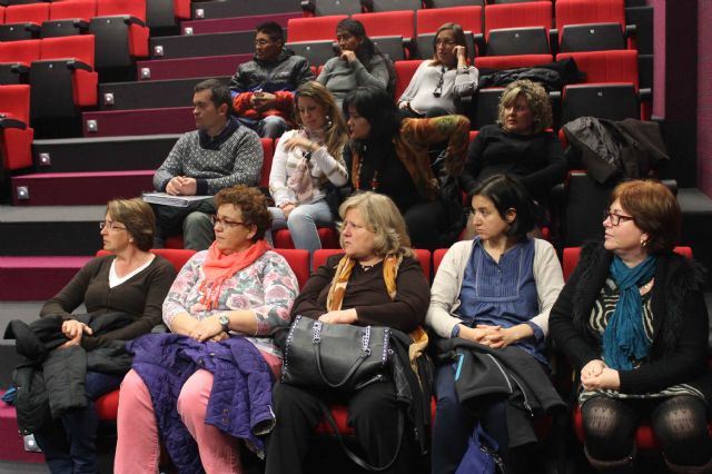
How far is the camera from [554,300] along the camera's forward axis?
1961mm

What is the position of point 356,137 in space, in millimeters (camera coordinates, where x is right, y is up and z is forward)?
(2, 318, 2561)

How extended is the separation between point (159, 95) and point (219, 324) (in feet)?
8.43

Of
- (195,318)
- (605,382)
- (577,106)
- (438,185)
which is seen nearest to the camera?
(605,382)

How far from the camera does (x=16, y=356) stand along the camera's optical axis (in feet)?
7.93

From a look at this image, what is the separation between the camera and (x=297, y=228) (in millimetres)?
2582

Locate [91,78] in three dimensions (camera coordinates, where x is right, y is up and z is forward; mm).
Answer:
(-1444, 866, 4387)

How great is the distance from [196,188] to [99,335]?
0.76 m

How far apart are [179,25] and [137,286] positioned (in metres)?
3.38

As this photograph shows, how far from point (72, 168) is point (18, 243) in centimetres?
73

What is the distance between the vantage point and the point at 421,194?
2.53m

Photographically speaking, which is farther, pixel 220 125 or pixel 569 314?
pixel 220 125

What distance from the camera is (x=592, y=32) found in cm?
393

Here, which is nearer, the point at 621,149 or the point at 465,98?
the point at 621,149

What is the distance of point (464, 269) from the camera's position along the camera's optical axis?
6.79ft

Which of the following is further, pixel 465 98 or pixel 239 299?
pixel 465 98

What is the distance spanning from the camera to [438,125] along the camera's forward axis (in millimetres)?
2461

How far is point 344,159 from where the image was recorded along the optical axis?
2.68 meters

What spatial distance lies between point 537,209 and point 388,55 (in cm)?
185

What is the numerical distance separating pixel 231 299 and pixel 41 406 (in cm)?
53

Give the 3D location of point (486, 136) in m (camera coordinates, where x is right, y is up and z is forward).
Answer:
(0.45, 0.35, 2.79)

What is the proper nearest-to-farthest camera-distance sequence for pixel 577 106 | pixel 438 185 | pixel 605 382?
pixel 605 382, pixel 438 185, pixel 577 106

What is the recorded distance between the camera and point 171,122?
13.4 ft
